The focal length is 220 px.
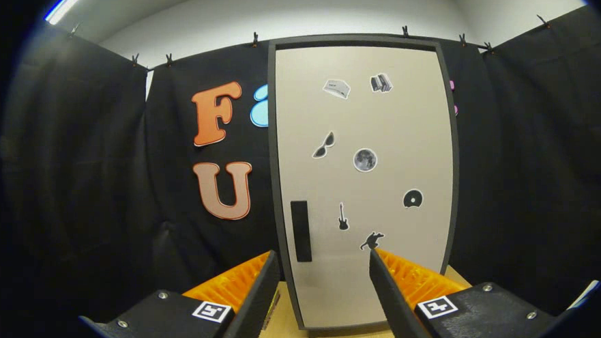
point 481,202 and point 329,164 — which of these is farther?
point 481,202

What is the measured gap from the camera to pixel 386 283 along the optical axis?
3.99 inches

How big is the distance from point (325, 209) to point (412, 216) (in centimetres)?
17.5

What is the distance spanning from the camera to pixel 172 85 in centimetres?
107.4

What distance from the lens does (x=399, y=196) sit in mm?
392

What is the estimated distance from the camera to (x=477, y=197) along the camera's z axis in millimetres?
879

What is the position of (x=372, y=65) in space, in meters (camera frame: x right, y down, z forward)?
(0.135, -0.231, 0.376)

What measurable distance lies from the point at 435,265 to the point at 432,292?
0.44 meters

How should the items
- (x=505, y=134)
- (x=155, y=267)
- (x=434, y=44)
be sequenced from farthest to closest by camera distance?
(x=155, y=267), (x=505, y=134), (x=434, y=44)

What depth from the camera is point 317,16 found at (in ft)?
3.73

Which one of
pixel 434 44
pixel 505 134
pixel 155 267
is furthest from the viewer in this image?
pixel 155 267

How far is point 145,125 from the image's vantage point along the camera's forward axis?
111.2 centimetres

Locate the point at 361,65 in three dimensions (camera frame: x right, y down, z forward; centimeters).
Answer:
(11.5, -22.9, 37.8)

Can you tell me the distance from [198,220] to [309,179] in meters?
0.94

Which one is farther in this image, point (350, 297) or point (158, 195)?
point (158, 195)

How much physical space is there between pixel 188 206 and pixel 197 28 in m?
1.43

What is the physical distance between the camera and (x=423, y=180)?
38.7 cm

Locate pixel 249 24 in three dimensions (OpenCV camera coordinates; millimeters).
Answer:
(-380, -1103, 1176)

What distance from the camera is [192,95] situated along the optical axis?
3.446 feet

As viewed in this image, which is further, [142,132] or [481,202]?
[142,132]

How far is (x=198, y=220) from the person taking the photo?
1.09m

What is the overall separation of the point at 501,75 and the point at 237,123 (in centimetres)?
150.2

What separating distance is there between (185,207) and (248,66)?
90.9 cm
